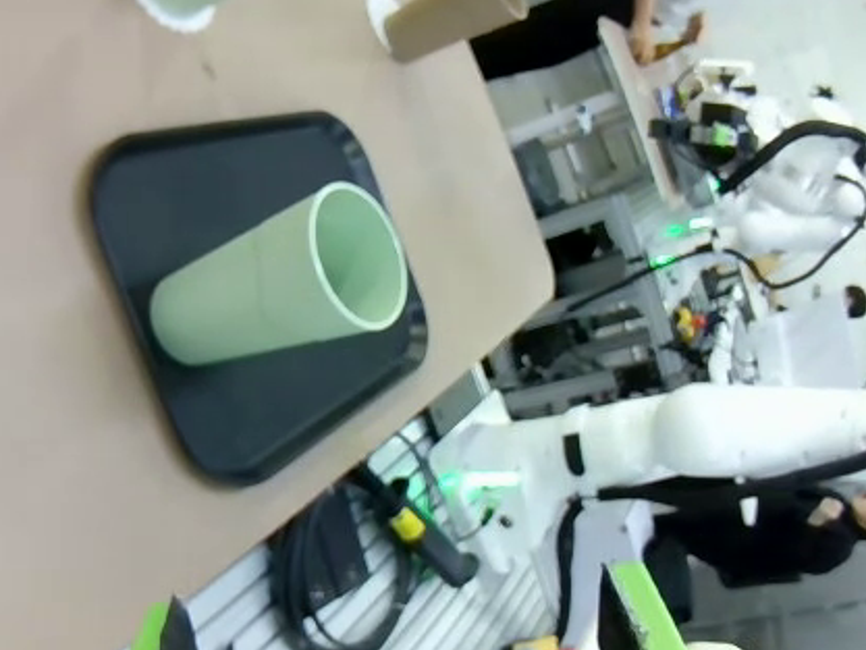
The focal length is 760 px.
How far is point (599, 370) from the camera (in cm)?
251.2
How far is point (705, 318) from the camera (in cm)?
230.4
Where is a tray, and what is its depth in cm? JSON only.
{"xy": [177, 194], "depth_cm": 54.7}
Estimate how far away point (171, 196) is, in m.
0.54
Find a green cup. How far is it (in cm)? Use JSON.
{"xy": [314, 273], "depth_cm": 39.4}
